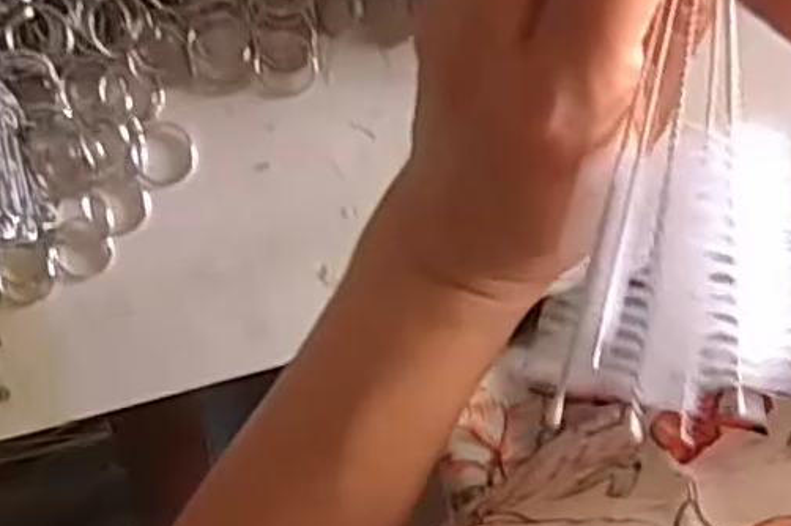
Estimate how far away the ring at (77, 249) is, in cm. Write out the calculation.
Opposite edges: (48, 254), (113, 253)
Physical size ≈ 2.6 cm
Apparent size = sqrt((113 - 48)^2 + (254 - 253)^2) = 65 px
Focal length ≈ 980 px
Depth = focal length * physical size / apparent size = 980 * 2.6 / 65 = 39.2 cm
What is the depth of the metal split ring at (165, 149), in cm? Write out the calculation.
Opposite edges: (163, 119), (163, 188)
Physical size ≈ 2.7 cm
Apparent size = 188 - 119 = 69 px
Depth = focal length * physical size / apparent size = 980 * 2.7 / 69 = 38.3 cm
